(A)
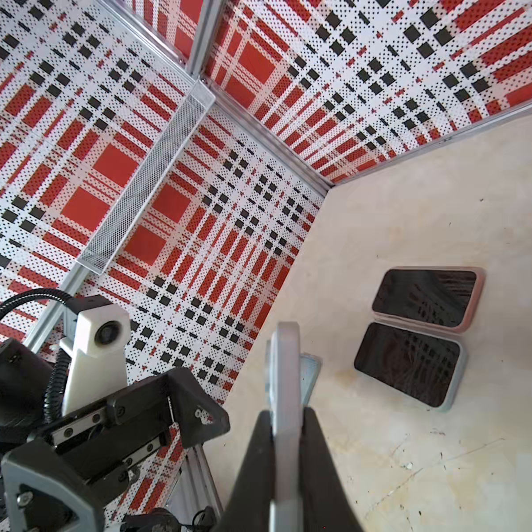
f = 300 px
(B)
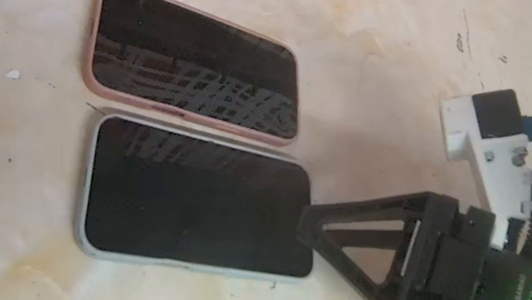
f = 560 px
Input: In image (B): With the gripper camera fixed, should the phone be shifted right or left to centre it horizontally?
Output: right
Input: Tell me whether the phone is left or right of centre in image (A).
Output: right
